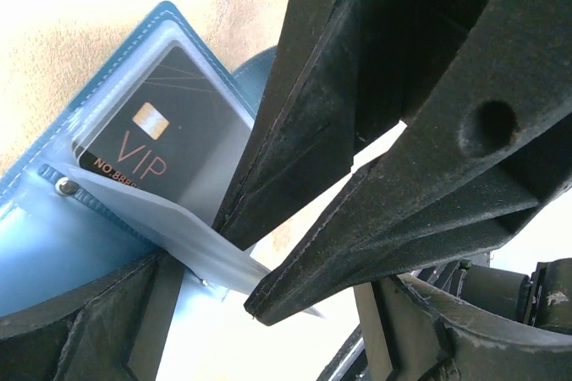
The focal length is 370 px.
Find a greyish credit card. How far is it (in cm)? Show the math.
Location: (152, 147)
Edge pixels: (124, 100), (195, 176)
Size in the image = sqrt((195 - 124)^2 + (176 - 100)^2) = 104 px
Real size: about 4.0 cm
Distance from the camera = focal length * real size / size in the image = 370 * 4.0 / 104 = 14.2 cm
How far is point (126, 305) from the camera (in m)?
0.10
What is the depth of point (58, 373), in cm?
6.8
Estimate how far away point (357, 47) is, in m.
0.09
